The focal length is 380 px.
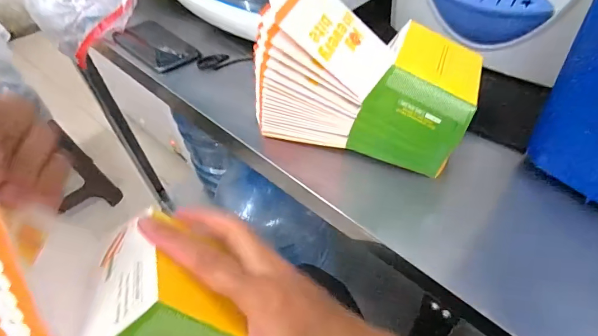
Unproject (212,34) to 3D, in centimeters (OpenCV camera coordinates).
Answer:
(-15.5, -24.1, 73.5)

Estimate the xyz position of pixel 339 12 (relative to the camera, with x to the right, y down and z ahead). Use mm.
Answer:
(46, -170, 433)

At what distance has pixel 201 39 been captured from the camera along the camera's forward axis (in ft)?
2.399

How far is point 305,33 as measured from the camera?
0.383 m

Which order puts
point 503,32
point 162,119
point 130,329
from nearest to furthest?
point 130,329 < point 503,32 < point 162,119

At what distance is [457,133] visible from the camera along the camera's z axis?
374 millimetres

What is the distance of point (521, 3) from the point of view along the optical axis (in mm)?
482

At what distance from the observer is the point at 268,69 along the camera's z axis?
41.9 cm

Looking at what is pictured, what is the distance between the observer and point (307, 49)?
1.265 ft

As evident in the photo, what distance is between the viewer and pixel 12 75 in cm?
117.3

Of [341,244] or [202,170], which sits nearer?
[341,244]

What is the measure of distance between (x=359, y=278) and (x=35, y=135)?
739mm

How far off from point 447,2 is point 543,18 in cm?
12.7

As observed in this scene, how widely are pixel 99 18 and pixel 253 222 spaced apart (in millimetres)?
489

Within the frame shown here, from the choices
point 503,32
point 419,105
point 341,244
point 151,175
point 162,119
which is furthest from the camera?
point 162,119

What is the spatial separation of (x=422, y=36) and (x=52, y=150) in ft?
1.110

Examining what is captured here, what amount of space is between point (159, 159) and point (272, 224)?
121.7 centimetres

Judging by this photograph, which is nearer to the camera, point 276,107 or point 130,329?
point 130,329

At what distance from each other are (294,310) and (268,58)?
27.5 cm

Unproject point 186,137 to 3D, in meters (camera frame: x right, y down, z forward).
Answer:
(-0.346, -0.090, 1.237)

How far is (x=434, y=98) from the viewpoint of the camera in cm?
36.3

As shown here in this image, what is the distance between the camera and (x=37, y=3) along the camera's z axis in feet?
2.449

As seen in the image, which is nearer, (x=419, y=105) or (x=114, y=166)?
(x=419, y=105)
